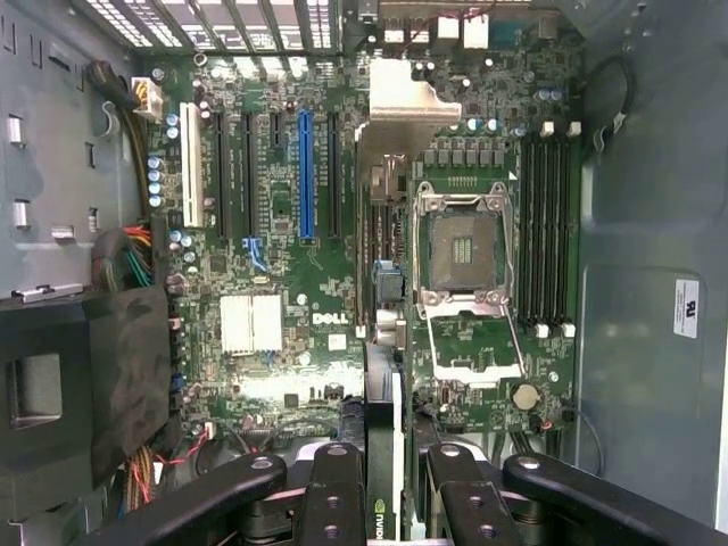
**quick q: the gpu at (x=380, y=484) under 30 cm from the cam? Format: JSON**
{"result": true}

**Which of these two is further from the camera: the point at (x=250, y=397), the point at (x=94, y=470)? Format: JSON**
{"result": "point at (x=250, y=397)"}

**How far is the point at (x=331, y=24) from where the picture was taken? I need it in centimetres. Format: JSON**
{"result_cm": 27.6}

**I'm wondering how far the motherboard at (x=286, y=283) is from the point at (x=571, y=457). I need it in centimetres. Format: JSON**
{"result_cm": 26.4}

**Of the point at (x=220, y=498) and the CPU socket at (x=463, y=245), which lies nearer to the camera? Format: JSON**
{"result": "point at (x=220, y=498)"}

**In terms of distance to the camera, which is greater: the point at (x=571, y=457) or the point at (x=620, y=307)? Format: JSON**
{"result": "point at (x=571, y=457)"}

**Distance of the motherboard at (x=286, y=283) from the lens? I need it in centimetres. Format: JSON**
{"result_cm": 33.4}

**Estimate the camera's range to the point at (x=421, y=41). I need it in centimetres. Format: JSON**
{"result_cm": 31.1}

